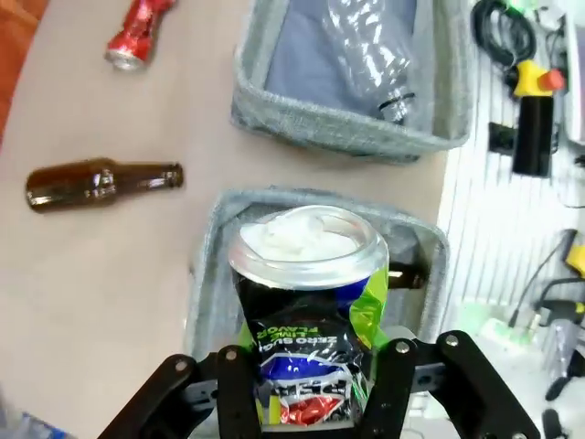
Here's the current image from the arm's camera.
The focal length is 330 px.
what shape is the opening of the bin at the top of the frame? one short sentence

It's roughly rectangular.

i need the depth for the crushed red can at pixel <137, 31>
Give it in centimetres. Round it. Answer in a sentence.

The distance from the camera to the crushed red can at pixel <137, 31> comes out to 29 centimeters.

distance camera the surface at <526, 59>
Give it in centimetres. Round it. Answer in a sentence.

The camera is separated from the surface at <526, 59> by 48 centimeters.

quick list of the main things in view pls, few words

Bottles, cans, fabric bins, gripper, cables

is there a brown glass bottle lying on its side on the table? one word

Yes

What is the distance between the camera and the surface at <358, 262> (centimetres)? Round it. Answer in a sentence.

The camera sees the surface at <358, 262> at a depth of 10 centimeters.

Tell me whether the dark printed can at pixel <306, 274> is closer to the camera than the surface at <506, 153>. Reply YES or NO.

YES

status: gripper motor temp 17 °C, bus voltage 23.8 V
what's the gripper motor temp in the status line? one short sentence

The gripper motor temp is 17 °C.

